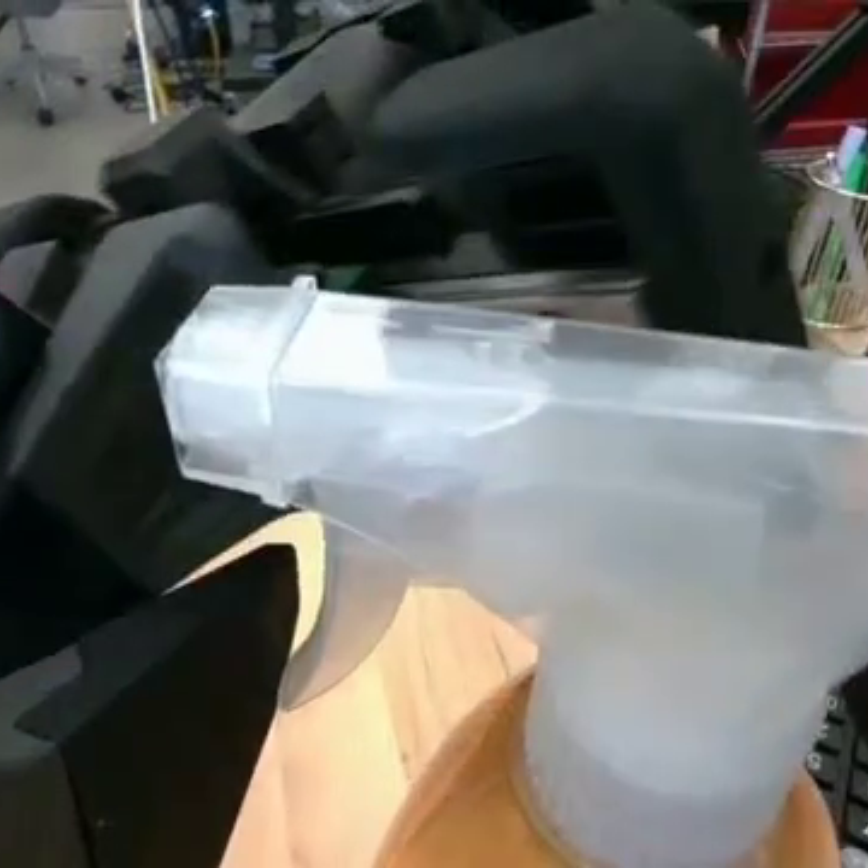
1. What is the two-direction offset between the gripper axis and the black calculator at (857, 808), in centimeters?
12.2 cm right and 16.3 cm down.
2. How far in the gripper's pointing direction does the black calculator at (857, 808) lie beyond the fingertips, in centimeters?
12.1 cm.
